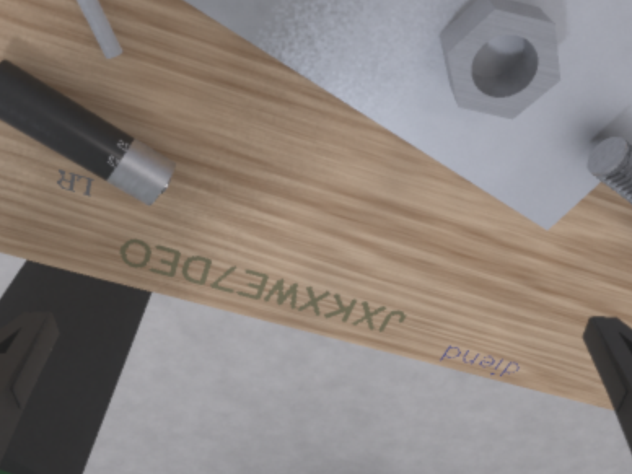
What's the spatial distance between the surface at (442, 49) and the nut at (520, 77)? 1.0 inches.
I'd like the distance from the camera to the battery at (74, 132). 7.9 inches.
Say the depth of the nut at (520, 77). 7.4 inches.
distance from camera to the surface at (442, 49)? 7.5 inches.
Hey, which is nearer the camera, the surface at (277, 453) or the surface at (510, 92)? The surface at (510, 92).
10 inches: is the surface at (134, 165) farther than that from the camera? No.
